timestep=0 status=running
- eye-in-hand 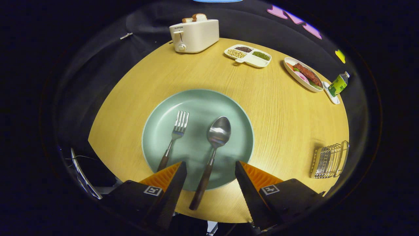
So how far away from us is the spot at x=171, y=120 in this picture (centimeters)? 20.9 cm
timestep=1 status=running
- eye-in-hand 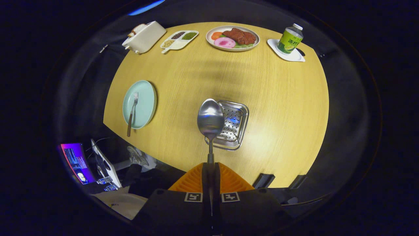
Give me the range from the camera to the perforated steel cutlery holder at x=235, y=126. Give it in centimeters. 28.1 cm
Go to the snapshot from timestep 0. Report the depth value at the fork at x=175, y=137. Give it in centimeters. 19.4 cm
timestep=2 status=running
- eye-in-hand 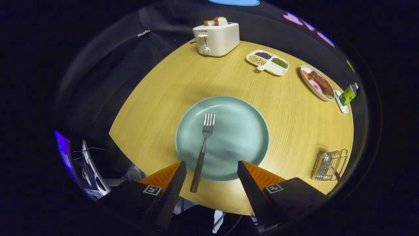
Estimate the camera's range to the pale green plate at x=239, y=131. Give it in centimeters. 23.6 cm
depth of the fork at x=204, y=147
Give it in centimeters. 22.7 cm
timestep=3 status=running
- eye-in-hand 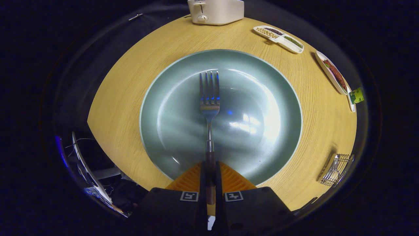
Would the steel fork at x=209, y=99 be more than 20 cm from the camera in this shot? no
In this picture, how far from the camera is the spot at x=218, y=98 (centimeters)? 14.0 cm
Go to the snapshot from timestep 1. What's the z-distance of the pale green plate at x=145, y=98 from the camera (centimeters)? 35.1 cm
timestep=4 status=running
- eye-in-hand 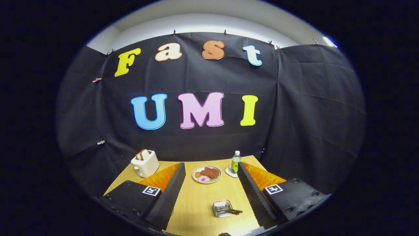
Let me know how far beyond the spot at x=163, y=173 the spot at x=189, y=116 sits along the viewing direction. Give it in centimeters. 67.6 cm
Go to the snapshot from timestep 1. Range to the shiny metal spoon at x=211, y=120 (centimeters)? 15.9 cm
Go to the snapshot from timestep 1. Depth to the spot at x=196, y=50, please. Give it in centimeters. 31.8 cm
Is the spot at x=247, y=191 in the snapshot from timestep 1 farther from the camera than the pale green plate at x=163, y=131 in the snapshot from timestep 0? no
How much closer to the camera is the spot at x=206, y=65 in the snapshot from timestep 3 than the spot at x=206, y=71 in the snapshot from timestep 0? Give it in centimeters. 13.8 cm
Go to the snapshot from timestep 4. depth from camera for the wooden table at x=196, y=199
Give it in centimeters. 43.3 cm
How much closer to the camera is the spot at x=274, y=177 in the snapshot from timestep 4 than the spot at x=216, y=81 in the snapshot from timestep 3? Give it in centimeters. 5.8 cm
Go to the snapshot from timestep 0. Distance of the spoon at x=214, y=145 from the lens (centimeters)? 18.6 cm
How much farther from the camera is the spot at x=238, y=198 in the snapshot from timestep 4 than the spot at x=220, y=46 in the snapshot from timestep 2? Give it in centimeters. 12.6 cm
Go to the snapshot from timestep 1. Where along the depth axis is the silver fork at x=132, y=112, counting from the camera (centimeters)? 36.1 cm
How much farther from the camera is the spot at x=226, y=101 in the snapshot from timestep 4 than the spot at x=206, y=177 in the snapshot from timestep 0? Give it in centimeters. 63.9 cm
